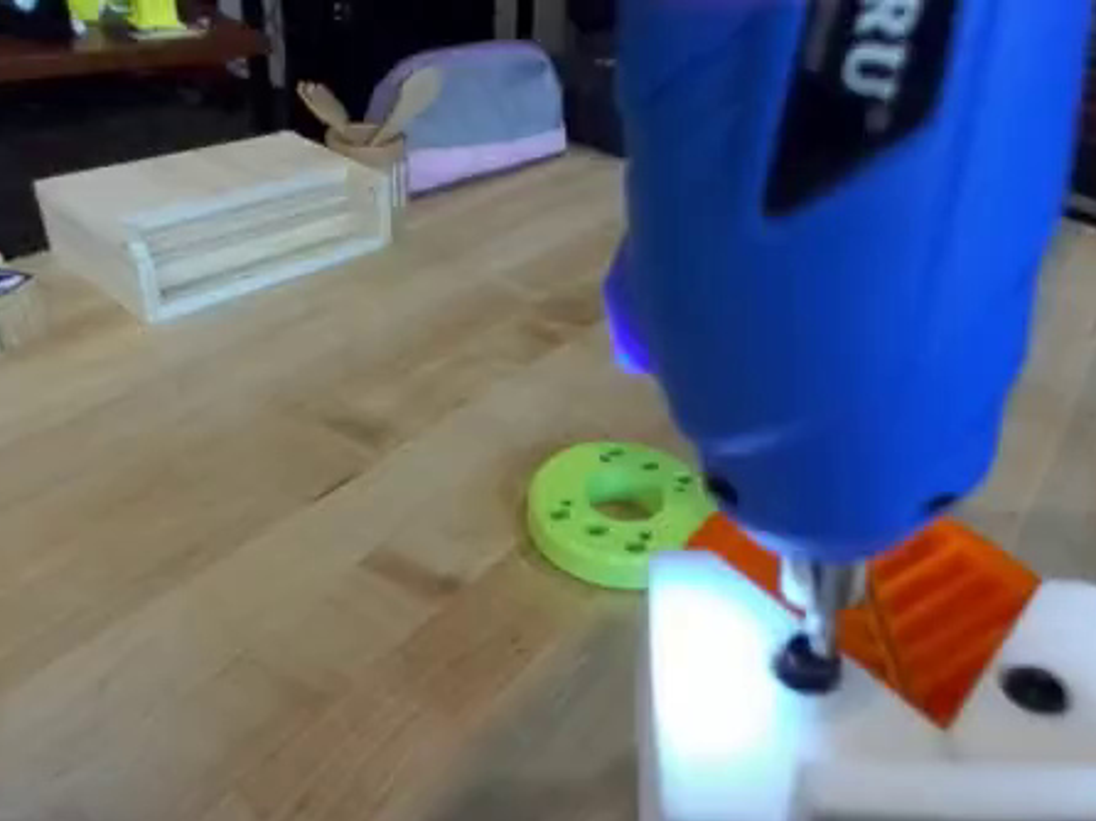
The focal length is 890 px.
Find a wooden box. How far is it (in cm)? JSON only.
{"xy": [185, 229], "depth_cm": 55.1}
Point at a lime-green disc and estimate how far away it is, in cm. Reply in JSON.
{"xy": [618, 500], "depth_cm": 44.2}
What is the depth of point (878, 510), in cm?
12.6
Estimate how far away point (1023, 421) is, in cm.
56.3
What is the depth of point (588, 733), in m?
0.34
